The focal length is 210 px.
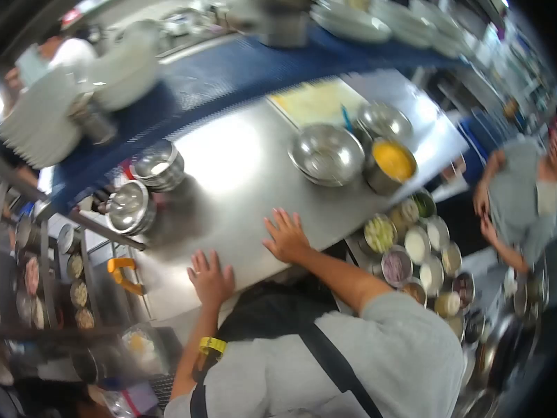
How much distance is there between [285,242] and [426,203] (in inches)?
23.79

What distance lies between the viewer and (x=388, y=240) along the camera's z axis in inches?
25.23

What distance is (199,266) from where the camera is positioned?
572 mm

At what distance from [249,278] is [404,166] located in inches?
25.24

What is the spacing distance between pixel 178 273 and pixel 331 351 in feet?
1.876

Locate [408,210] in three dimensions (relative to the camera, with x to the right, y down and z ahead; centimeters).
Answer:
(40.6, 0.3, 57.5)

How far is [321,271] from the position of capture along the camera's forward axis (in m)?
0.508

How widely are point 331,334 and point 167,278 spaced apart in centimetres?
57.8

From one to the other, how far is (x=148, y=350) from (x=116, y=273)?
75.8 centimetres

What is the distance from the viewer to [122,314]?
1005mm

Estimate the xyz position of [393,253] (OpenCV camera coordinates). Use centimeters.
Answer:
(40.5, 15.1, 65.4)

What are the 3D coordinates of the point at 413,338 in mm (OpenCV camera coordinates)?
(150, 136, 162)

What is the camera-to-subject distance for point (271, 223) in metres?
0.645

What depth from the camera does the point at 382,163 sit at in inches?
25.30

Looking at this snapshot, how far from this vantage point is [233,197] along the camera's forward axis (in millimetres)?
720

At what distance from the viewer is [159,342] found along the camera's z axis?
2.862ft

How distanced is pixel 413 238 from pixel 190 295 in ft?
2.552

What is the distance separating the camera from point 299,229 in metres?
0.620
